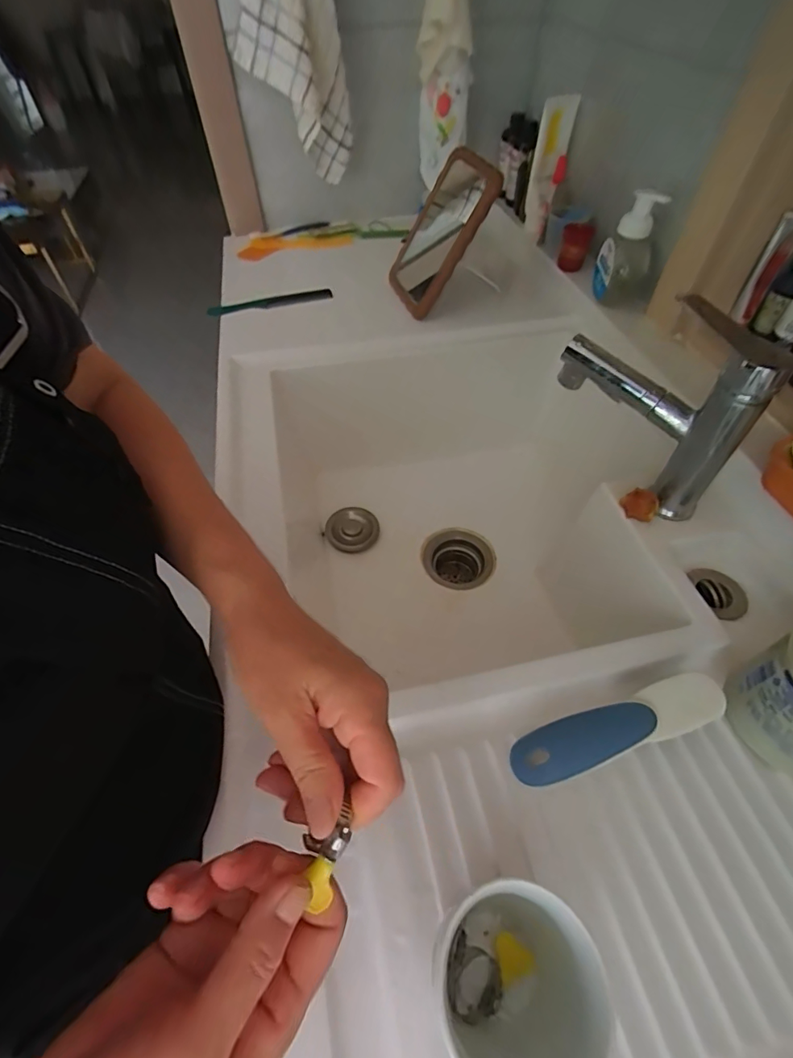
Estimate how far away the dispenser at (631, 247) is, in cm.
64.2
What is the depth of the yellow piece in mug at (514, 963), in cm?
28.0
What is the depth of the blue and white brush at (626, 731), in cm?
35.5
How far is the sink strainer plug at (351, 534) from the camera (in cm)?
73.3
